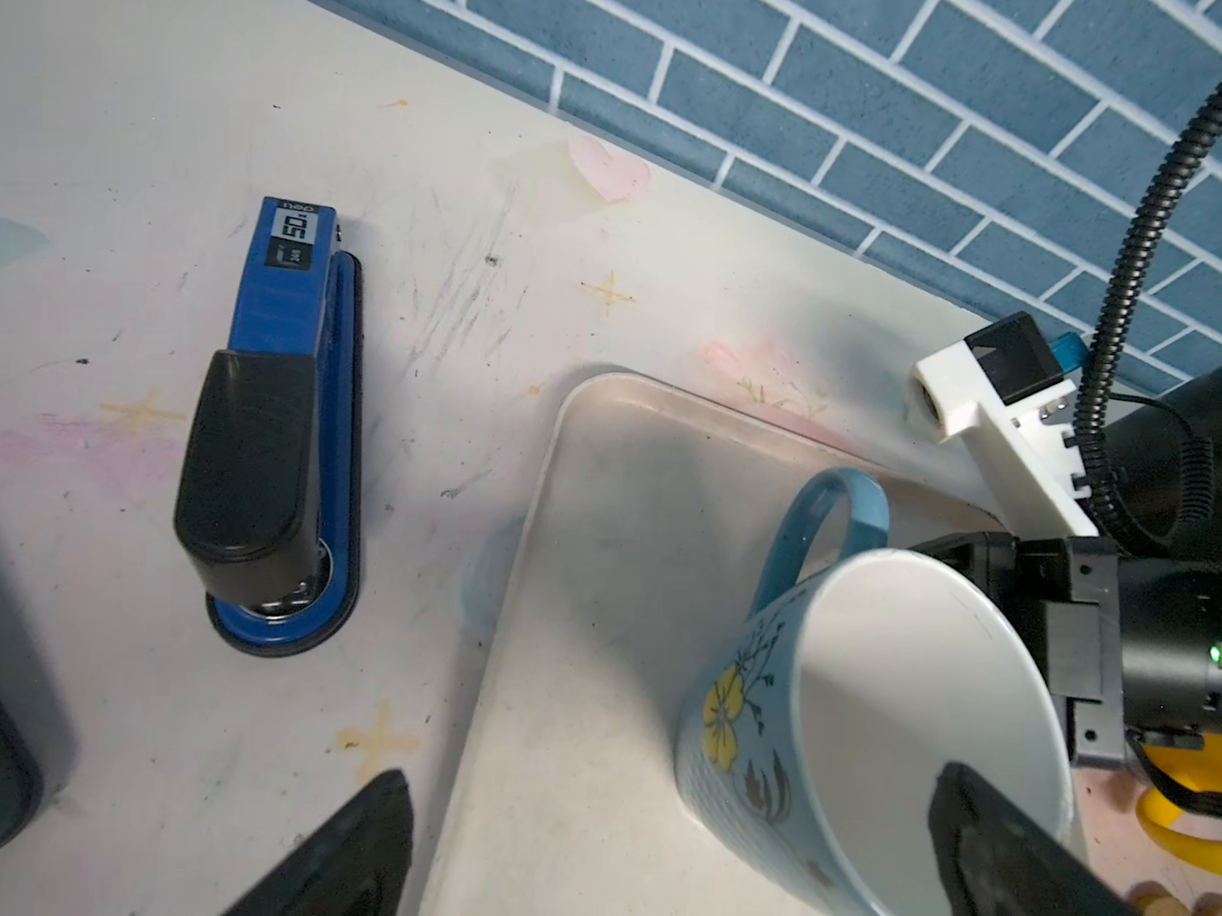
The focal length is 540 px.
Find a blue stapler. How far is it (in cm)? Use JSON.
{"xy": [266, 517], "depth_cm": 14.0}
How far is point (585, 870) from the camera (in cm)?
18.1
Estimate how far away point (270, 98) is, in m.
0.270
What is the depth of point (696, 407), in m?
0.269
